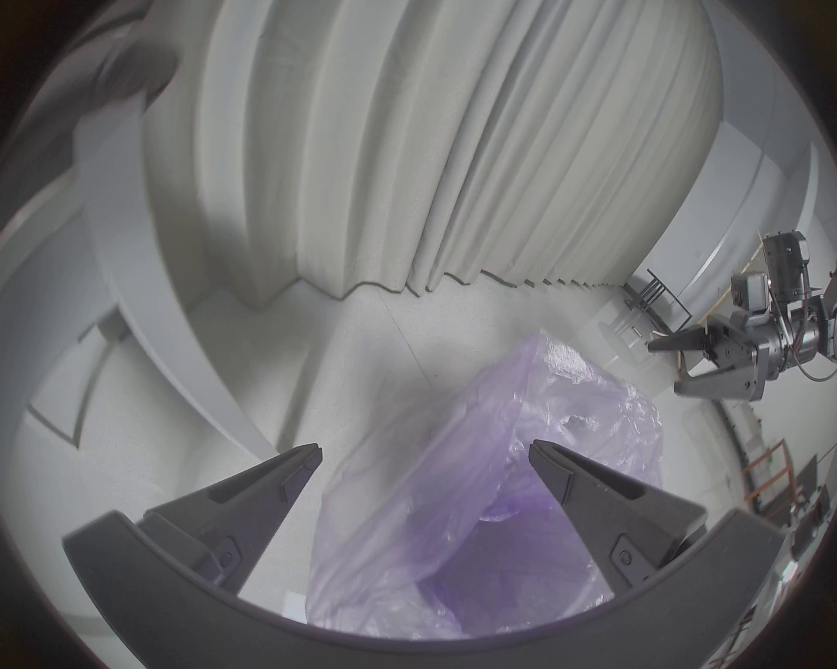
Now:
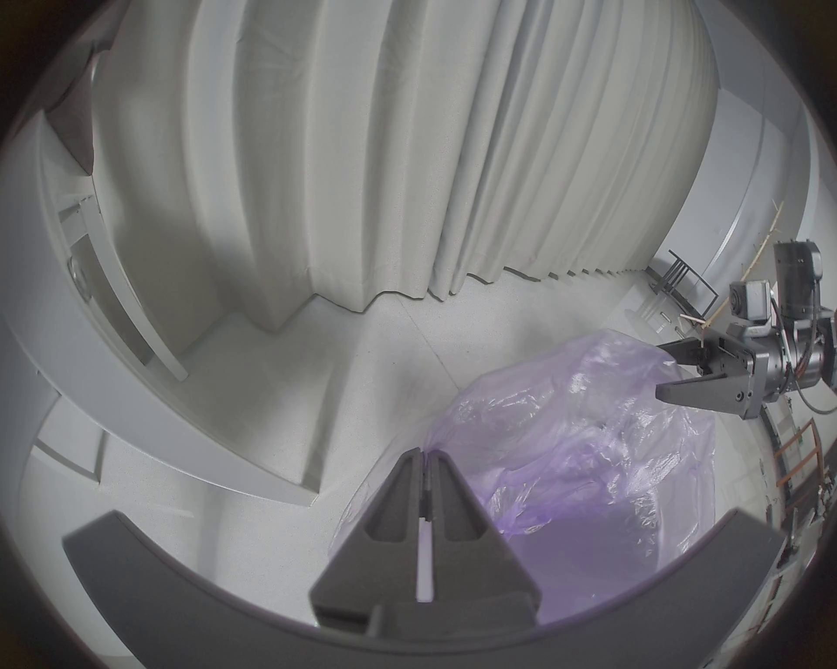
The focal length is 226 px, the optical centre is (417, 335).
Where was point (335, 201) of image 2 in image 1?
[328, 193]
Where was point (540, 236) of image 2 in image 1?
[519, 244]
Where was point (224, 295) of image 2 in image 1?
[212, 271]
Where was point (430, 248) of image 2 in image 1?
[411, 245]
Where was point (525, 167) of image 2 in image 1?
[509, 178]
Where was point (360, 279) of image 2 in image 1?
[342, 268]
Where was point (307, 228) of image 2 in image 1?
[298, 215]
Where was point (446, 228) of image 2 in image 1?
[428, 228]
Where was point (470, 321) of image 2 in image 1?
[444, 317]
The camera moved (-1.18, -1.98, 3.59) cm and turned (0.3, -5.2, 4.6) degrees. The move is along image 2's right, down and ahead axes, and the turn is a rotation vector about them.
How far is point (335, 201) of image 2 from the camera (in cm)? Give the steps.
Match in image 1: (328, 193)
Lens distortion: too large to triangulate
Estimated depth ≈ 36.7 cm
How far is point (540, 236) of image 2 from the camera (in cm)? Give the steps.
Match in image 1: (519, 244)
Lens distortion: too large to triangulate
Estimated depth ≈ 72.1 cm
